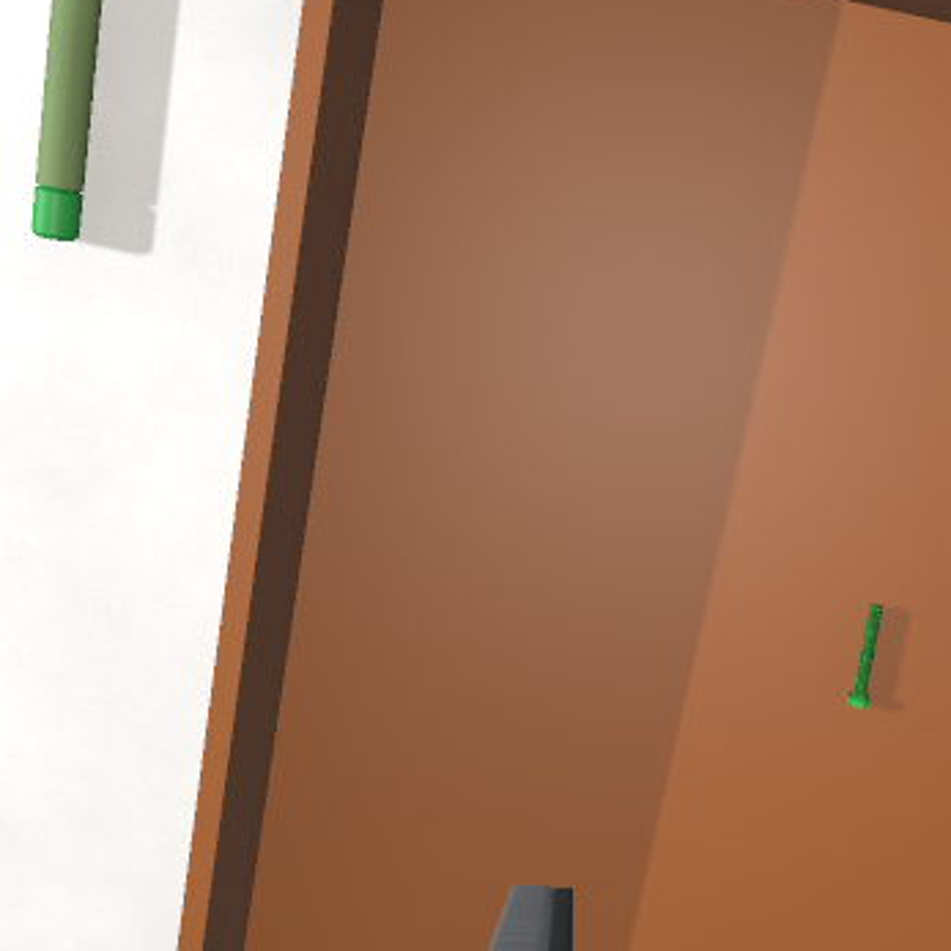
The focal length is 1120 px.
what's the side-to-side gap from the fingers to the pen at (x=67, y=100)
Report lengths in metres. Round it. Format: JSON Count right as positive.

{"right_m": -0.12}

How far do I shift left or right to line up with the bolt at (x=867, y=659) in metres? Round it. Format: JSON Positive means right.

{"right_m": 0.03}

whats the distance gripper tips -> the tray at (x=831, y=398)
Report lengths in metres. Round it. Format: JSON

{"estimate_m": 0.12}

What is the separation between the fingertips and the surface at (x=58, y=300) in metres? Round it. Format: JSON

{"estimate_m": 0.18}

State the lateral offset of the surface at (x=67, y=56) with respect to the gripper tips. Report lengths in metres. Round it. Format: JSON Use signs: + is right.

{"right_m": -0.12}

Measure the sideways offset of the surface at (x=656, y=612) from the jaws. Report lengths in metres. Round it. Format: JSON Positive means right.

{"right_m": -0.01}

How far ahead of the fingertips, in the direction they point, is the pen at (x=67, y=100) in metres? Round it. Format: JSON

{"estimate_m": 0.09}

